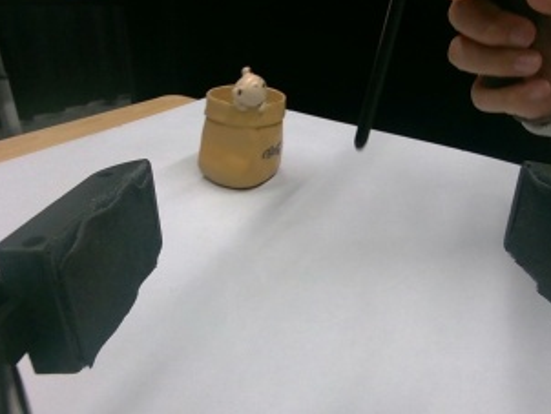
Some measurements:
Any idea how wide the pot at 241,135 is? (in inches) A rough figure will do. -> 3 in
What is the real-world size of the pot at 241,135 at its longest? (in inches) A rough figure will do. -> 4 in
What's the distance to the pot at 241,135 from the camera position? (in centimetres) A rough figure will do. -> 34 cm
